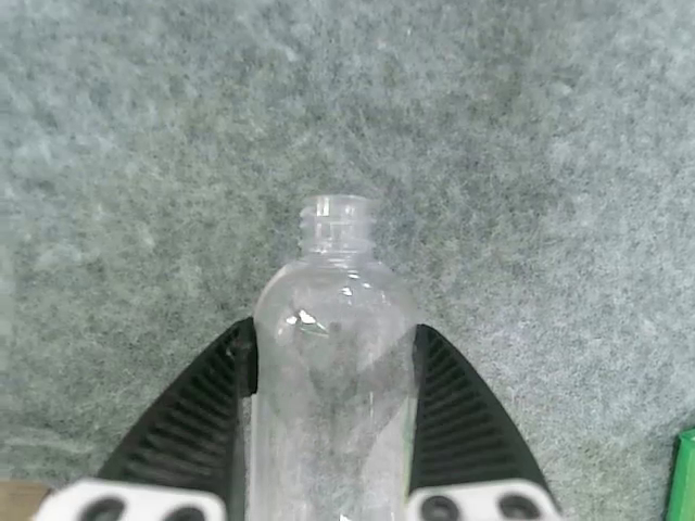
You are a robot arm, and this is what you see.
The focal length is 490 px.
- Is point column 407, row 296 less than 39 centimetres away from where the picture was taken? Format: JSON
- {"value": true}
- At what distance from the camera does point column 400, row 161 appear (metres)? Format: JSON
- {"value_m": 0.16}
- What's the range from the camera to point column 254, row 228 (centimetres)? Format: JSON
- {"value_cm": 15}
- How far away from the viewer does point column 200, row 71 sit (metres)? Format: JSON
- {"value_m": 0.14}
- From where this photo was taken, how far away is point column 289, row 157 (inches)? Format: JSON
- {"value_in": 6}
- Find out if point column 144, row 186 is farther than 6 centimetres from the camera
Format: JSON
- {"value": true}
